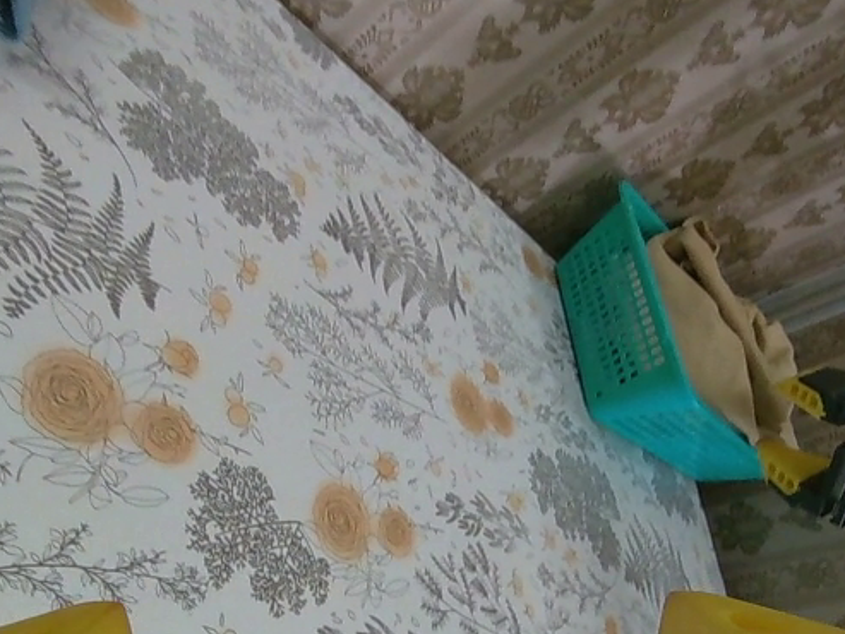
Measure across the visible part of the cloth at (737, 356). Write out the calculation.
True size: about 23.6 cm
Edges: (669, 232), (783, 439)
Size in the image = sqrt((783 - 669)^2 + (439 - 232)^2) = 236 px
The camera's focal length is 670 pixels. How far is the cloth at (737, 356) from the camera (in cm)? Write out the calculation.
Depth = focal length * true size / size in the image = 670 * 23.6 / 236 = 67.0 cm
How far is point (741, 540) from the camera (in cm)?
82.4
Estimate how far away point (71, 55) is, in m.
0.328
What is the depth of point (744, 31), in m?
0.557
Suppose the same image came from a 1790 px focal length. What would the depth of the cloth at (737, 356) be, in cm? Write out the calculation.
Depth = focal length * true size / size in the image = 1790 * 23.6 / 236 = 179.0 cm
